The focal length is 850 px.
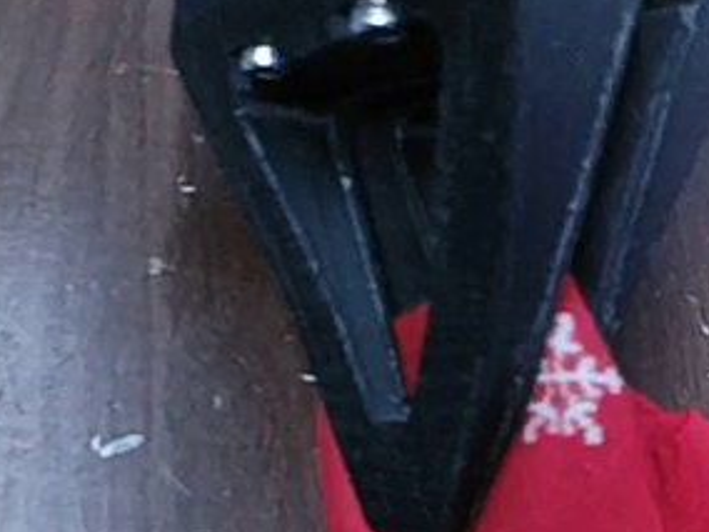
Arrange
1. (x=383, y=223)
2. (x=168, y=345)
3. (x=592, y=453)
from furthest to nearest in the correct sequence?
(x=168, y=345) → (x=383, y=223) → (x=592, y=453)

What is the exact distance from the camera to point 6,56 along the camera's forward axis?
0.16 m

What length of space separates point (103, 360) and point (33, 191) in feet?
0.12

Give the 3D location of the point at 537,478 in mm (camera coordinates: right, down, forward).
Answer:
(20, 23, 89)

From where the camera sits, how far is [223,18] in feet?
0.36

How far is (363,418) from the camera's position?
0.10m

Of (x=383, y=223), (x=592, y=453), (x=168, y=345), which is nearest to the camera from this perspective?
(x=592, y=453)

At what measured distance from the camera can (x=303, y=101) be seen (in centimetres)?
11.3

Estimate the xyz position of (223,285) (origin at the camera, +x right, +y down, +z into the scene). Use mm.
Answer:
(-22, 3, 143)

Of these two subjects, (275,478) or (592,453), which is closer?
(592,453)

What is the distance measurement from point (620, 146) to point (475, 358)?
31mm

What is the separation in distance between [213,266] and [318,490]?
42 mm

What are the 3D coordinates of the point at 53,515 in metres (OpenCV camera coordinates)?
(-0.046, 0.036, 0.118)

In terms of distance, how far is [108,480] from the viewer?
123mm

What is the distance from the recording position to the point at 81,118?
156 millimetres

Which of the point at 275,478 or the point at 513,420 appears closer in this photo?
the point at 513,420

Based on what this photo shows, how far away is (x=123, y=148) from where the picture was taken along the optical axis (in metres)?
0.15

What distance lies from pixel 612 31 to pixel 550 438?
0.04 m

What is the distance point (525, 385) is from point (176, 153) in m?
0.09

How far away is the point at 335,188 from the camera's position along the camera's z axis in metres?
0.11

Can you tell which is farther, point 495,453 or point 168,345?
point 168,345

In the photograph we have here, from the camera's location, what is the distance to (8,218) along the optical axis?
0.14m

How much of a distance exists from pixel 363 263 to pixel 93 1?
0.334ft
